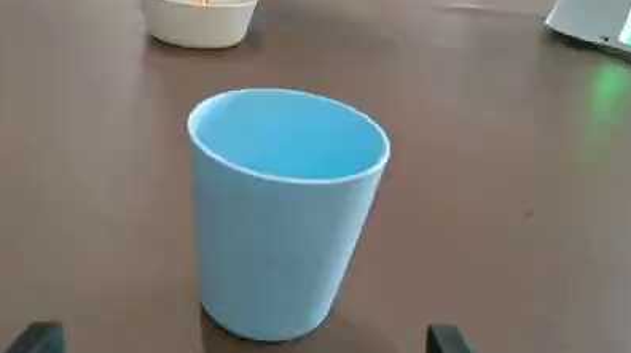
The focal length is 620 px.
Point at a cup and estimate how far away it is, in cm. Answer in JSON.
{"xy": [282, 213], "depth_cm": 20.7}
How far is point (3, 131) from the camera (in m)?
0.389
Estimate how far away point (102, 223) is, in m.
0.311
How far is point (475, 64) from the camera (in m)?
0.669
